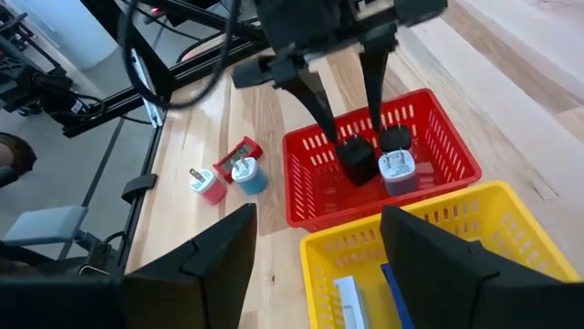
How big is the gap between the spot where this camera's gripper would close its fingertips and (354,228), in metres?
0.126

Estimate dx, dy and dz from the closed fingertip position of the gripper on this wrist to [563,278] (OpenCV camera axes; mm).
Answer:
(139, 43, 55)

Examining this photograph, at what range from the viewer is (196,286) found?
0.056 m

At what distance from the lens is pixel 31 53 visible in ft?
10.703

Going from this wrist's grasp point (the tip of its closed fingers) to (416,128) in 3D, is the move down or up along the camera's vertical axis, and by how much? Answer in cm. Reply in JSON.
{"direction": "up", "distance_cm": 5.7}

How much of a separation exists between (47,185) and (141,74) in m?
2.541

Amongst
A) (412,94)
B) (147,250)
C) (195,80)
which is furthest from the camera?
(195,80)

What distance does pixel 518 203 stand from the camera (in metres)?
0.191

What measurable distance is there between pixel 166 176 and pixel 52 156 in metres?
3.048

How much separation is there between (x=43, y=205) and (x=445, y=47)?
9.313 ft

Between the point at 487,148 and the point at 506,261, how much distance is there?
26.3 centimetres

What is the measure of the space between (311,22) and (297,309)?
230mm

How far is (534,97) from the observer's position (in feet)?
0.984

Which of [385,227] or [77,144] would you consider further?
[77,144]

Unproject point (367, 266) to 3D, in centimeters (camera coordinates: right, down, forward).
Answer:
(6.4, 8.6, 25.5)

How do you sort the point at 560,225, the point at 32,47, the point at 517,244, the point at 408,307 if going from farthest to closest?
1. the point at 32,47
2. the point at 560,225
3. the point at 517,244
4. the point at 408,307

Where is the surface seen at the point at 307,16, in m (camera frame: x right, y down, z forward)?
(0.009, -0.096, 0.192)

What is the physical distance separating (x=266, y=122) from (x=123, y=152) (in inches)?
87.54

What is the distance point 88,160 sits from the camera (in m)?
2.410

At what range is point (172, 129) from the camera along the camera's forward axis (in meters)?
0.530

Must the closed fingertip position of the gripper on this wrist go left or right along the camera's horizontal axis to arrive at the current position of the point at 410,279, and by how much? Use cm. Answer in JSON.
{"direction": "right", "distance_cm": 2.3}

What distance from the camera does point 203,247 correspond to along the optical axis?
7.1 cm

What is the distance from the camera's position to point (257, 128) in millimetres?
440

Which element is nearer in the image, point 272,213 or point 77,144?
point 272,213

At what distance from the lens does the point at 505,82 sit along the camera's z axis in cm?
32.4

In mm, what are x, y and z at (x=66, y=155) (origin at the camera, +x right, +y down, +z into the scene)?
(-2022, -94, 2627)

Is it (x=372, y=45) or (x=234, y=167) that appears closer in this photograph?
(x=372, y=45)
